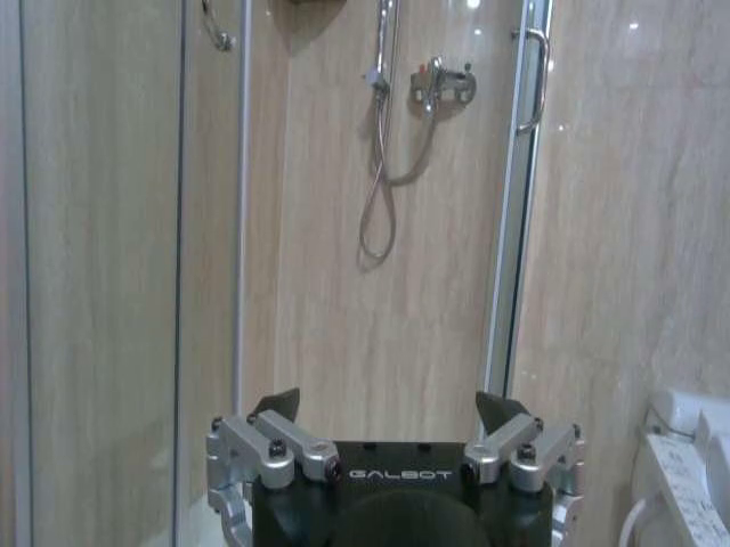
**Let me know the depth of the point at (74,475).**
Close to 30.3 in.

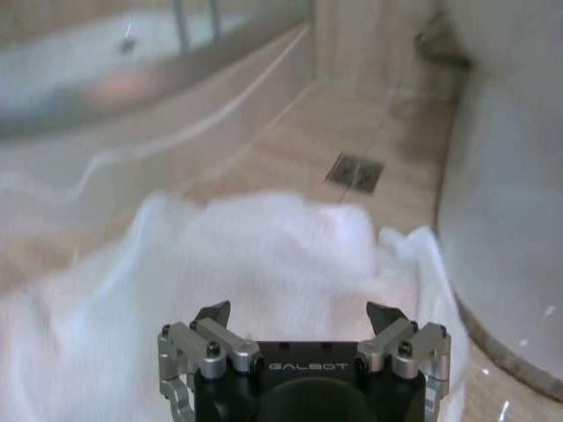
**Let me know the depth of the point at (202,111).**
Close to 23.4 in.

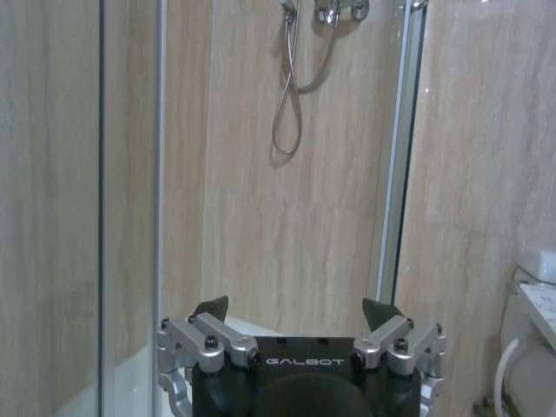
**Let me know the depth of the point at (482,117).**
Close to 38.0 in.

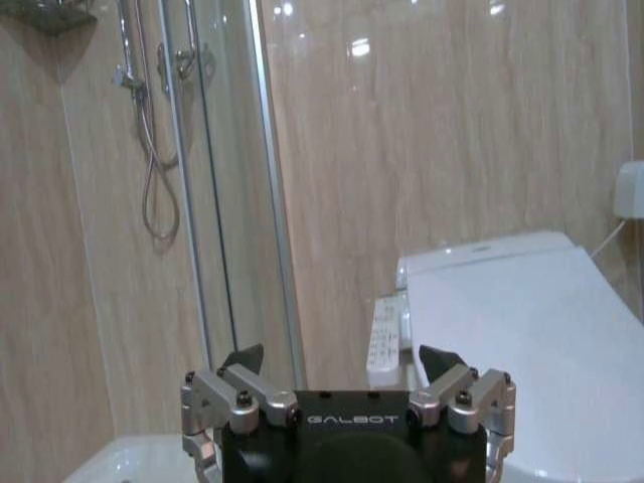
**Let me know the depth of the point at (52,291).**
Close to 46.1 in.

